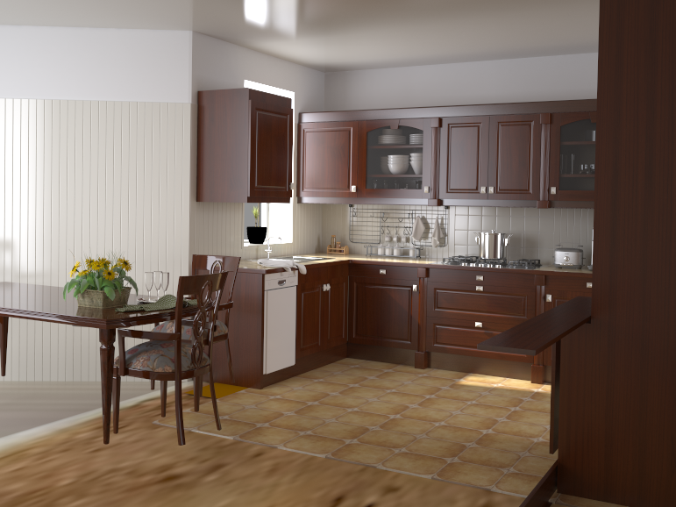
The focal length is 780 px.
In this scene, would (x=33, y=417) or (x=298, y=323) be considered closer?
(x=33, y=417)

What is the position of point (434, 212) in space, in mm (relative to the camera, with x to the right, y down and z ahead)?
(814, -345, 6542)

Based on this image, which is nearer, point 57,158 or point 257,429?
point 257,429

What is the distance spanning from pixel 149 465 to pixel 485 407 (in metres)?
2.16

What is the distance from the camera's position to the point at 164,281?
3853mm

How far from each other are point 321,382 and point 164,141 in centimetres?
201

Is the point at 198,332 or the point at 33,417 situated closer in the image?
the point at 198,332

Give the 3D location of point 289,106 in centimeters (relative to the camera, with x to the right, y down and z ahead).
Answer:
(-36, -108, 567)

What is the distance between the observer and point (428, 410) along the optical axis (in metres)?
4.80

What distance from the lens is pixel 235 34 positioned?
214 inches

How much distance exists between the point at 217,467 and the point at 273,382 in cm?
168

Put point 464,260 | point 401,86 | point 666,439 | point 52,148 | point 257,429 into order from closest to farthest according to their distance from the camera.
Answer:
point 666,439 < point 257,429 < point 52,148 < point 464,260 < point 401,86

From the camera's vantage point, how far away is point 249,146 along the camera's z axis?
523cm

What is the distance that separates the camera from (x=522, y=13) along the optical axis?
4696 mm

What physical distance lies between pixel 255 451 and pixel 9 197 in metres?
2.66

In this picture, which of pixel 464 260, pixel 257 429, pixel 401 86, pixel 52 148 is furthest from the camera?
pixel 401 86

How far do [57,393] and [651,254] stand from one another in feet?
12.3

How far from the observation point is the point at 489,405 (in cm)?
495

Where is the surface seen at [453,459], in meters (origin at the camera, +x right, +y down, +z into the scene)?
(0.58, 1.02, 3.91)

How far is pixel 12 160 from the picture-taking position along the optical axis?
5296 millimetres

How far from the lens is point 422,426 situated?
4458 mm

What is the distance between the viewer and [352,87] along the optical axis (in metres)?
6.85

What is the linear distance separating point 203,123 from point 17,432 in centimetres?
236
